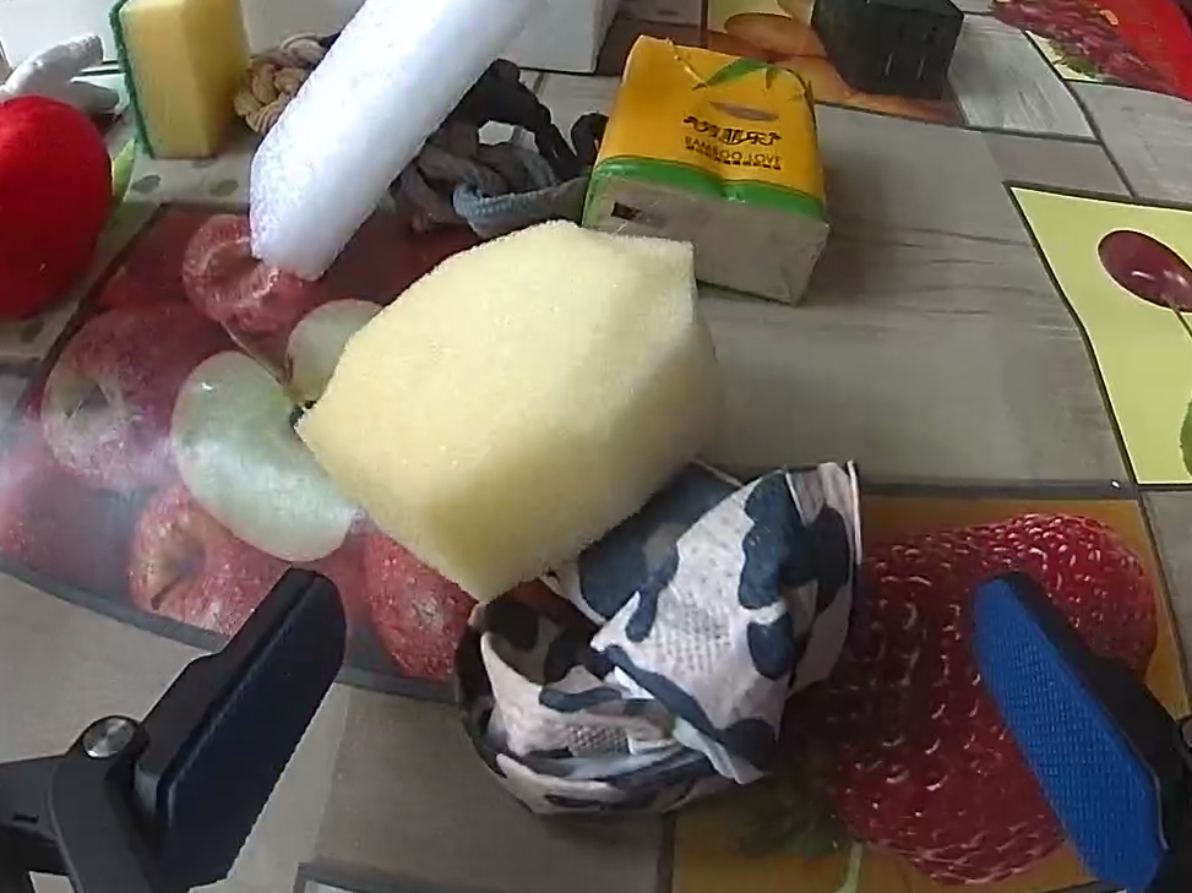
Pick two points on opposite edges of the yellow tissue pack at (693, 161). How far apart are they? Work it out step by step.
True size ≈ 4.9 cm
Edges: (605, 139), (823, 195)
Size in the image = sqrt((823 - 605)^2 + (195 - 139)^2) = 225 px
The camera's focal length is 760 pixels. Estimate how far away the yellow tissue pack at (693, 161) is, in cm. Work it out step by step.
Depth = focal length * true size / size in the image = 760 * 4.9 / 225 = 16.6 cm
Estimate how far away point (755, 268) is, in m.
0.168
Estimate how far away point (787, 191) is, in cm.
15.9
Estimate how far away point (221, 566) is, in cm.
12.2
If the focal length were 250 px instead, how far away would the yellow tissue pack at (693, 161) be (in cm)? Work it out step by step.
Depth = focal length * true size / size in the image = 250 * 4.9 / 225 = 5.4 cm
